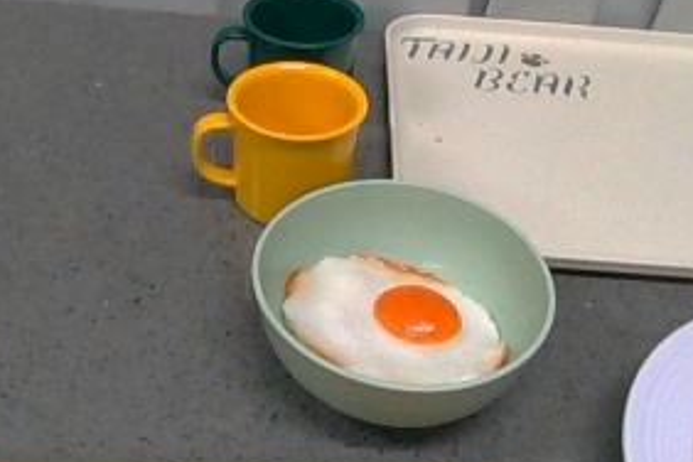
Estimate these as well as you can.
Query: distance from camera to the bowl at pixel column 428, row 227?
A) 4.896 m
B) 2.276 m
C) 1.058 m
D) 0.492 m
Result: D)
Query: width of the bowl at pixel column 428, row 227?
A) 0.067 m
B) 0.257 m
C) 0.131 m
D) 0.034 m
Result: C)
